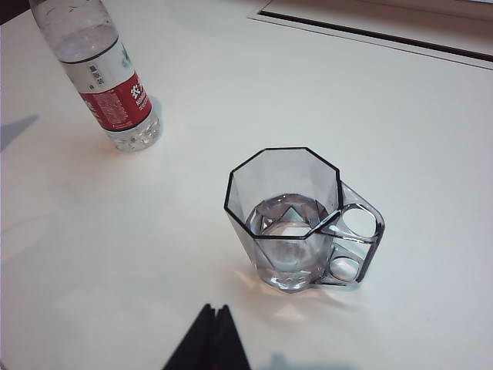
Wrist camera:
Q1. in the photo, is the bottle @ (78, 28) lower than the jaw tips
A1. no

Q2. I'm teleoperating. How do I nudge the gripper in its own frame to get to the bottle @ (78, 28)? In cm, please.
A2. 14.9 centimetres left, 3.6 centimetres up and 27.1 centimetres forward

